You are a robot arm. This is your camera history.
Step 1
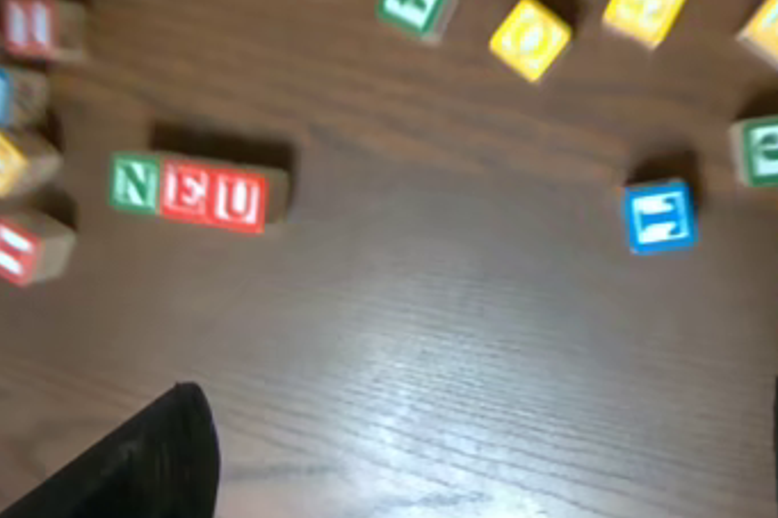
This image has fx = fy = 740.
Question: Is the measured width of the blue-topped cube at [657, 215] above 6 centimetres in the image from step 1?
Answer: no

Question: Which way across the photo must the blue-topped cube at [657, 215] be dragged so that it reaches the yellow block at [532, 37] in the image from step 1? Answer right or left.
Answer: left

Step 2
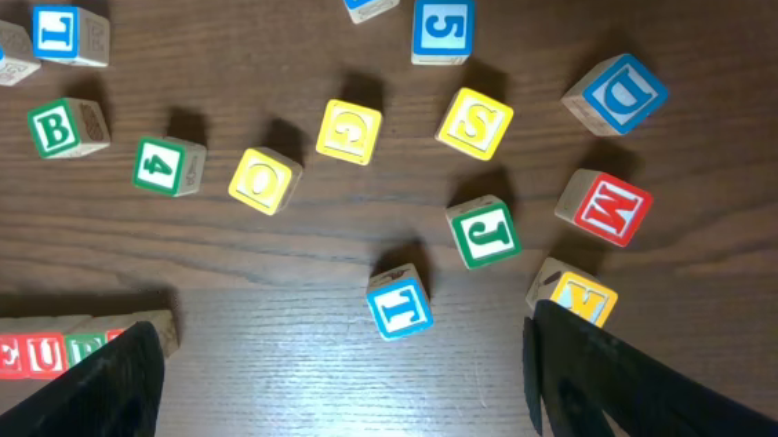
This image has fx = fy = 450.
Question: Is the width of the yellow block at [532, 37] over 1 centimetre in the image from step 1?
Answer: yes

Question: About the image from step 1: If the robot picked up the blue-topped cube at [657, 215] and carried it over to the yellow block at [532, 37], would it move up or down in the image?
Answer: up

